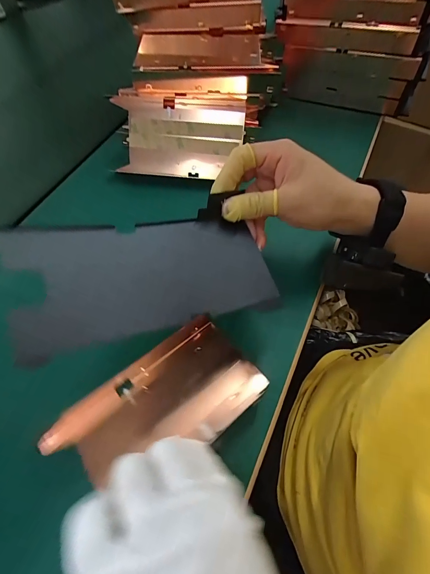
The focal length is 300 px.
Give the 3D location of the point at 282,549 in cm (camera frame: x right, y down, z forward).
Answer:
(7.3, 28.4, 32.6)

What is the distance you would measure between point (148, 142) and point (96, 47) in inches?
21.73

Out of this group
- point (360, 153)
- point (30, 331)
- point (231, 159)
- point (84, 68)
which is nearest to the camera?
point (231, 159)

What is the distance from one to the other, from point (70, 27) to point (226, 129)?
1.987 ft

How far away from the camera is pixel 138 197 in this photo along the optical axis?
0.38 meters

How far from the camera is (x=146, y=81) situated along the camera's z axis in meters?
0.35

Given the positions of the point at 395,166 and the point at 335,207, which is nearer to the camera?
the point at 335,207

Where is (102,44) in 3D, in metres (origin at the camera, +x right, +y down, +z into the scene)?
(-0.265, -0.571, 0.709)

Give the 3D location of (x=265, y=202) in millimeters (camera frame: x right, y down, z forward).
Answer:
(41, -68, 243)

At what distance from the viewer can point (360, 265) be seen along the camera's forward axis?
0.858 feet

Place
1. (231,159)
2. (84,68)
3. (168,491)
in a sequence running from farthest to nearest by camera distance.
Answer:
(84,68) → (231,159) → (168,491)

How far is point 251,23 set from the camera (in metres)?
0.38

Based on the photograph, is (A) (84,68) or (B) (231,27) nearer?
(B) (231,27)

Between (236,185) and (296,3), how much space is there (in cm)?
31.6

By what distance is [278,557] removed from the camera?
1.056ft

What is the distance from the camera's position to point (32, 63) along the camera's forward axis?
0.73 metres

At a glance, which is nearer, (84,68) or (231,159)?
(231,159)

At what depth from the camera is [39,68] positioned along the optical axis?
0.74 meters

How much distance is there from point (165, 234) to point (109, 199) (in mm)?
81

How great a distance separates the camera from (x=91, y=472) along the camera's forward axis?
0.23 meters

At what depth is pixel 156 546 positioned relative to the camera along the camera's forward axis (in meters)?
0.13

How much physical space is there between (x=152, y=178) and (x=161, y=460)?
0.31 metres

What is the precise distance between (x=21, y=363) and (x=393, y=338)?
53.8 centimetres
